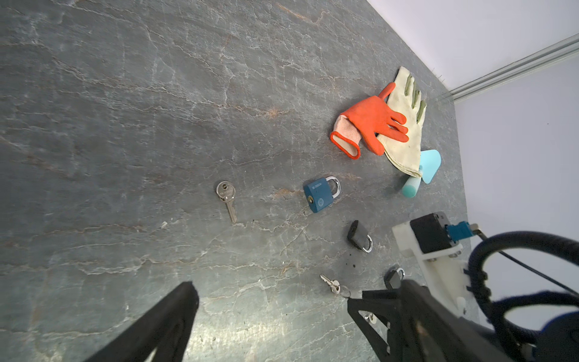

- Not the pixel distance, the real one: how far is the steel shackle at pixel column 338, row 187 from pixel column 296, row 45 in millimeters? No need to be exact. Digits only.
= 216
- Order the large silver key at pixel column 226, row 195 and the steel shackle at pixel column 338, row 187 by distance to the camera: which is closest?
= large silver key
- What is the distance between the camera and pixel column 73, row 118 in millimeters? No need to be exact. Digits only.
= 163
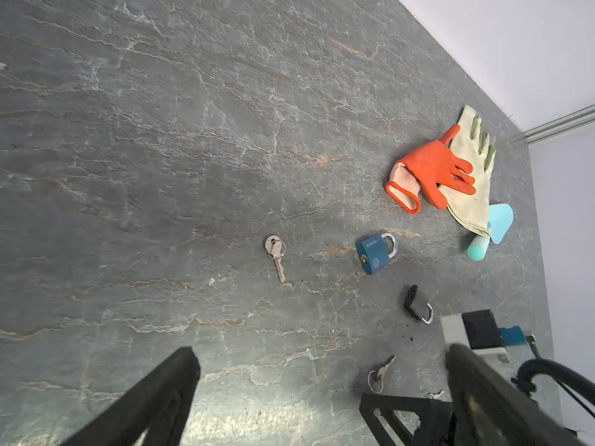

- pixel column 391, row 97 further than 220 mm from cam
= Yep.
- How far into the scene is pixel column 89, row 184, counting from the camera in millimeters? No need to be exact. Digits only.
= 190
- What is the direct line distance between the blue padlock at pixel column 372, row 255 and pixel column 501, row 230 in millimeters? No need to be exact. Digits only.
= 362
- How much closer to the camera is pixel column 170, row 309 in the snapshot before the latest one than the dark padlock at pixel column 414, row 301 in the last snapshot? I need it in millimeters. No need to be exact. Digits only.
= 241
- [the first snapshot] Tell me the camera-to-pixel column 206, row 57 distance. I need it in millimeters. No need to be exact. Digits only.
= 232
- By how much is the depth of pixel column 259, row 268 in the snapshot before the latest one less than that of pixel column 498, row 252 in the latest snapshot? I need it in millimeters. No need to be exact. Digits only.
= 246
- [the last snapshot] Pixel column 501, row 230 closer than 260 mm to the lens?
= Nope.
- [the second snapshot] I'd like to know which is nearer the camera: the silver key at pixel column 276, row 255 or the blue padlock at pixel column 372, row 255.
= silver key
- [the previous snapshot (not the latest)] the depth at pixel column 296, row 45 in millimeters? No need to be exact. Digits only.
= 316
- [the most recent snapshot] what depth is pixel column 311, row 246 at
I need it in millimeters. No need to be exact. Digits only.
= 269
